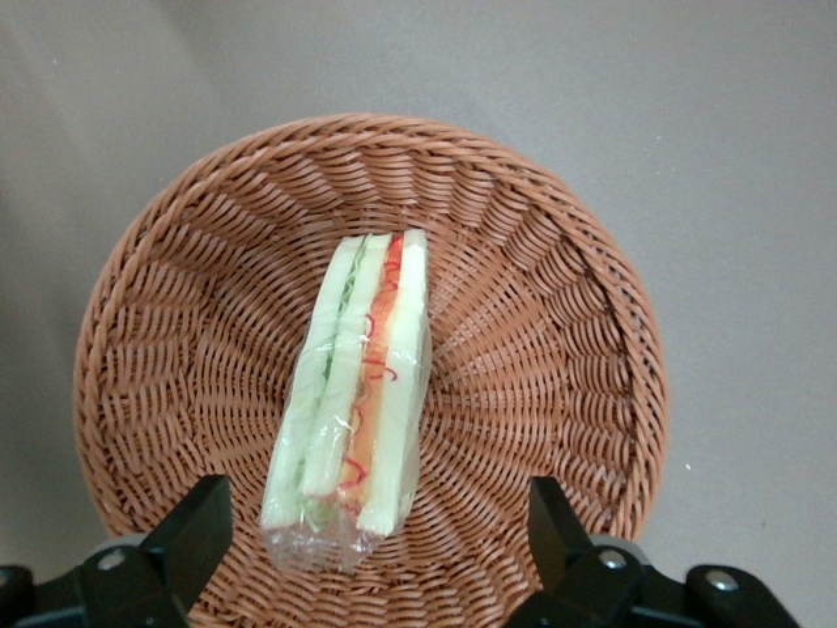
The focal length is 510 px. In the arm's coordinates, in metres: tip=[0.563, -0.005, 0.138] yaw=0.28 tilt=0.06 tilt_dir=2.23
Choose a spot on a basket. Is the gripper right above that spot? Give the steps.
Basket: pixel (547, 380)
Spot straight below the gripper: (390, 455)
Error right in the picture ≈ 0.081 m
Error up in the picture ≈ 0.005 m
Picture right, in the arm's axes = (cos(yaw), sin(yaw)) = (cos(0.28), sin(0.28)) = (0.961, 0.276)
Picture up, in the arm's axes = (-sin(yaw), cos(yaw)) = (-0.276, 0.961)
Move = error right × picture right + error up × picture up = 0.081 × (0.961, 0.276) + 0.005 × (-0.276, 0.961) = (0.076, 0.027) m
New position = tip + move = (0.563, -0.005) + (0.076, 0.027) = (0.639, 0.022) m
Length of the move = √(0.076² + 0.027²) = 0.081 m
Lined up (within 0.02 m)? 0.081 ≥ 0.02, so no
